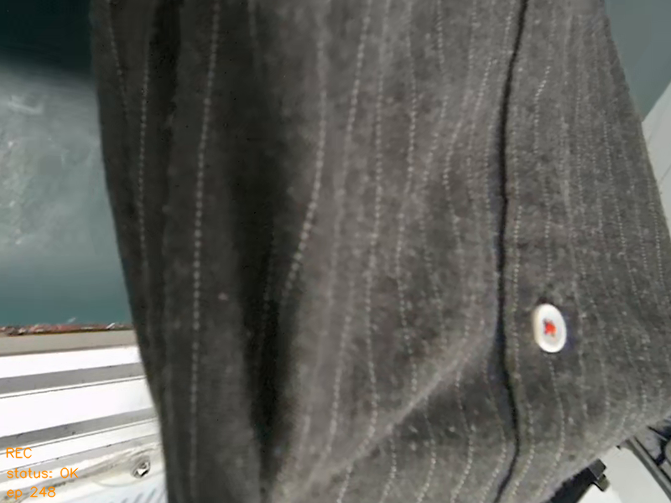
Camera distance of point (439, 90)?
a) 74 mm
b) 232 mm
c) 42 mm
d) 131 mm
d

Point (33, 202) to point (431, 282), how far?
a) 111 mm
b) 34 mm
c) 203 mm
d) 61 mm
a

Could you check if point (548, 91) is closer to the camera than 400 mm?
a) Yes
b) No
a

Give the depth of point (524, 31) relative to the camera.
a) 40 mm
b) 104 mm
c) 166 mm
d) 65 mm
c

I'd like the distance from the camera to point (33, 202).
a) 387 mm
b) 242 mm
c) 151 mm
c

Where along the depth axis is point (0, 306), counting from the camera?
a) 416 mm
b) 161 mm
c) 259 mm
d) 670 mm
b

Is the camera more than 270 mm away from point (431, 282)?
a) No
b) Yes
a

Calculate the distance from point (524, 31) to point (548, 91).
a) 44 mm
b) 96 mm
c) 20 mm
c

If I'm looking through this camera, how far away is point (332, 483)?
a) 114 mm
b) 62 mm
a

